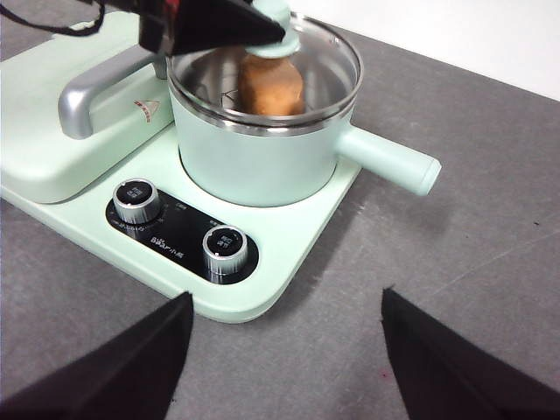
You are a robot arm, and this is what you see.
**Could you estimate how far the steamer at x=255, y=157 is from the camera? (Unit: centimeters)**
29.8 cm

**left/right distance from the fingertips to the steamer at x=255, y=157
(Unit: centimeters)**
Left 2.5 cm

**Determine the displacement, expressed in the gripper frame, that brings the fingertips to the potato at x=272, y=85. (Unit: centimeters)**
Left 1.2 cm; up 5.0 cm; forward 22.9 cm

